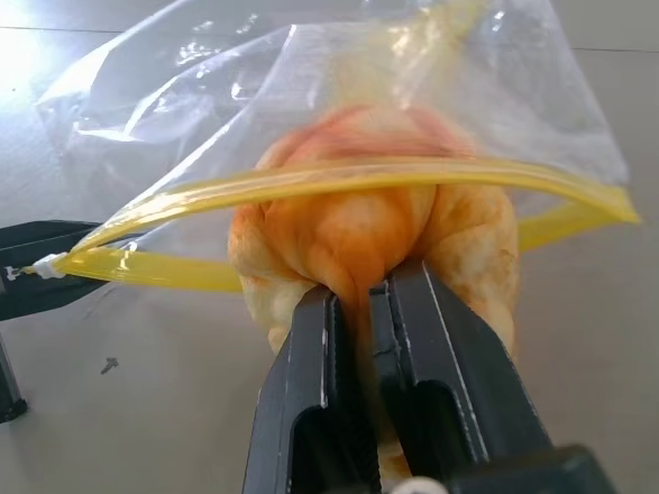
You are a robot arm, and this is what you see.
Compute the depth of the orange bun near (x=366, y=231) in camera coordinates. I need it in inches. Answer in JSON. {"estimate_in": 3.2}
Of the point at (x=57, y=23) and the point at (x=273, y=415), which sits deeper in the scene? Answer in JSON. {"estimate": "point at (x=57, y=23)"}
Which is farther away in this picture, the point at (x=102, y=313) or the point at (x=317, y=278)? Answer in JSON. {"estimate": "point at (x=102, y=313)"}
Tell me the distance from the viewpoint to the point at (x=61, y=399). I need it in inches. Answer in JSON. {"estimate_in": 6.3}
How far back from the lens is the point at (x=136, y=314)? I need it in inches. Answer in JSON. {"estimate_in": 7.0}
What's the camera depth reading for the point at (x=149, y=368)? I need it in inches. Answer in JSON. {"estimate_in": 6.4}
